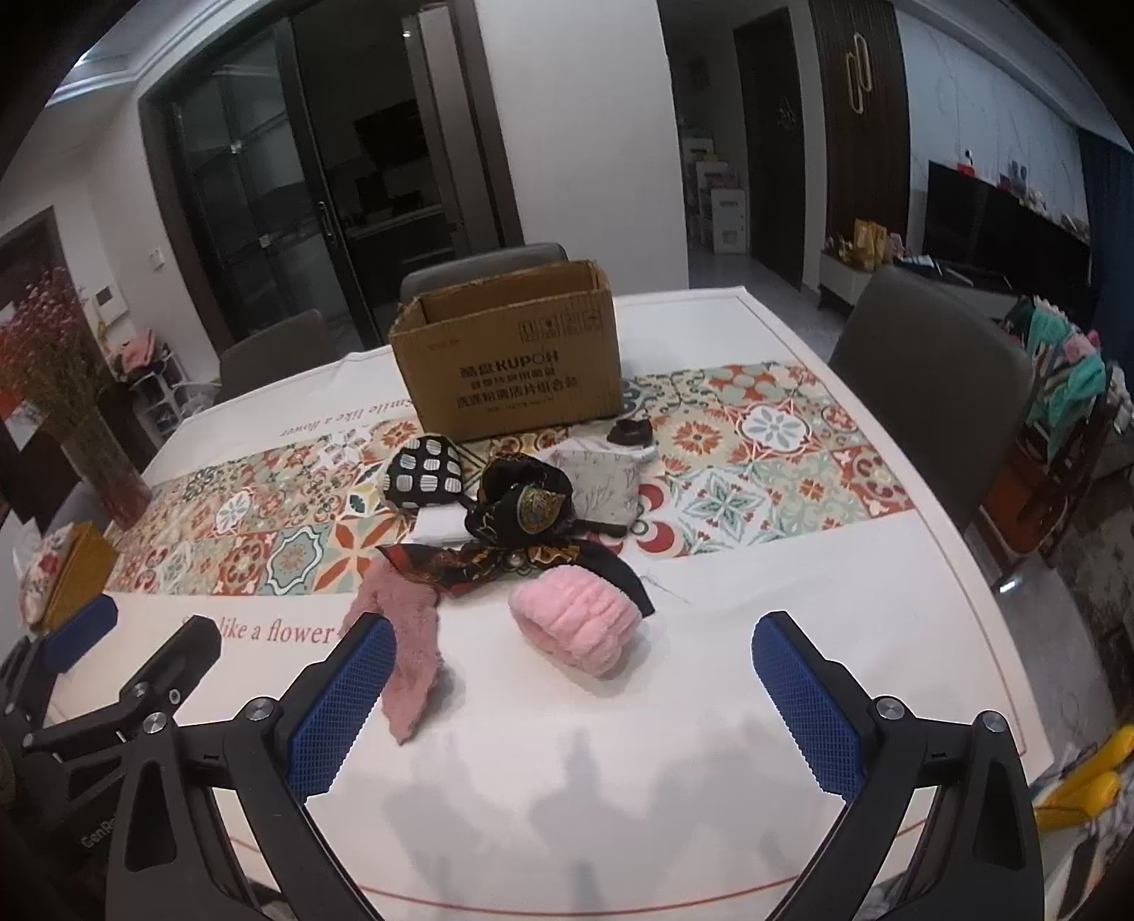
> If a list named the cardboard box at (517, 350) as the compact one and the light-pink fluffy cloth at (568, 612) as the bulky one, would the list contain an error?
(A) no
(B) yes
(B)
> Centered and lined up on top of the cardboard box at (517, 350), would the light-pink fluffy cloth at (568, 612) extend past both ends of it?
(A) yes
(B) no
(B)
